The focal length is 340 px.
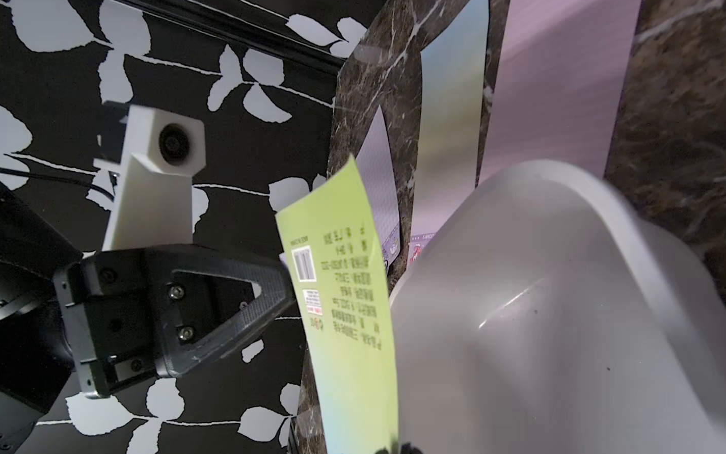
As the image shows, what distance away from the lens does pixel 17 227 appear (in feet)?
0.67

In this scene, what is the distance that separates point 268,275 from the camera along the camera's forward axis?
0.554ft

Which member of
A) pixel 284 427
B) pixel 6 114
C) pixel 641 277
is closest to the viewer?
pixel 641 277

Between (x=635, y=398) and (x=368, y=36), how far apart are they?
556mm

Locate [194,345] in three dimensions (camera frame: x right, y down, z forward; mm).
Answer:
(-85, 57, 178)

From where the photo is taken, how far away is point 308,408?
0.62 m

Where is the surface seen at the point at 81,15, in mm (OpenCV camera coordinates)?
(-460, -321, 650)

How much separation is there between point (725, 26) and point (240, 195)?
2.343ft

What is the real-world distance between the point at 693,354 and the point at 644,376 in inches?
3.18

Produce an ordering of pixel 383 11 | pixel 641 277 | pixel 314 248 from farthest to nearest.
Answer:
1. pixel 383 11
2. pixel 314 248
3. pixel 641 277

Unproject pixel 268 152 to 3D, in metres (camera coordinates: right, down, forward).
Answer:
(-0.190, -0.138, 0.743)

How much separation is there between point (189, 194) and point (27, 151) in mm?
607

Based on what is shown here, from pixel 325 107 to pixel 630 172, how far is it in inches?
27.28

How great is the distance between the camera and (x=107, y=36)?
2.167ft

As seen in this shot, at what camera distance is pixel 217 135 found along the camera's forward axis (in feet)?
2.34

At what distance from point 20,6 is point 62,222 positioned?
1.034 ft

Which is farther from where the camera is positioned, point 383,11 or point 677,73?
point 383,11

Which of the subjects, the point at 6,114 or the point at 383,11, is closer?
the point at 383,11

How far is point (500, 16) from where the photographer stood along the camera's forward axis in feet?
0.82

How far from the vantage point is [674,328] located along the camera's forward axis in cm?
6.6

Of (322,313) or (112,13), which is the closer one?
(322,313)

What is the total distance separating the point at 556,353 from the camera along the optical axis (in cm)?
16.0

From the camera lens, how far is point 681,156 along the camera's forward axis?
0.416 feet
